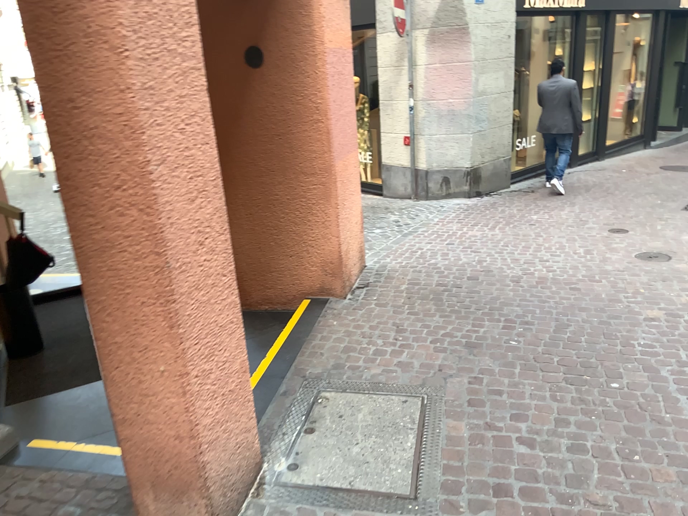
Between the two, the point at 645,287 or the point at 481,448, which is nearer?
the point at 481,448

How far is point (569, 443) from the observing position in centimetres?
244

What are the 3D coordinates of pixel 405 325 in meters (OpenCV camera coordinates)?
(0.45, 0.44, 3.75)

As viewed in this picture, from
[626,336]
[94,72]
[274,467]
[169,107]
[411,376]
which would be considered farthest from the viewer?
[626,336]

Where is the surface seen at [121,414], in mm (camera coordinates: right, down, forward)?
(-728, 522, 1911)

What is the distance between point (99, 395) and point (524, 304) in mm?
2860

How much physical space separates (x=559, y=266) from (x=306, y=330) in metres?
2.39

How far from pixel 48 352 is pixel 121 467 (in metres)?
1.96

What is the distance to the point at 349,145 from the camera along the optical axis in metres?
4.32

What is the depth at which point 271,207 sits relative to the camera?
4.19 meters

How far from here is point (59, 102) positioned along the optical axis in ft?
5.17

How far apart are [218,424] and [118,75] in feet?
3.82

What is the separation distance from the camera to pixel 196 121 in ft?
5.91

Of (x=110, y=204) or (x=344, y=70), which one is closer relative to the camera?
(x=110, y=204)

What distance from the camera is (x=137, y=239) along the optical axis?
1.67 m

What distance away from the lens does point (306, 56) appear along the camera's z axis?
3.76 metres

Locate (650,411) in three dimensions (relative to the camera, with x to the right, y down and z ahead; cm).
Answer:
(145, 71, 265)

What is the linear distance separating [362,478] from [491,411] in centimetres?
78

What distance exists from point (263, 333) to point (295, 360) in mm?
728

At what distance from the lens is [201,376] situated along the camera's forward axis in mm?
1836

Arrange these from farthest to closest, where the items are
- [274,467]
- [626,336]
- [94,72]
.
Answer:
[626,336] > [274,467] > [94,72]

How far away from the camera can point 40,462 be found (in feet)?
8.07

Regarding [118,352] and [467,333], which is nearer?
[118,352]
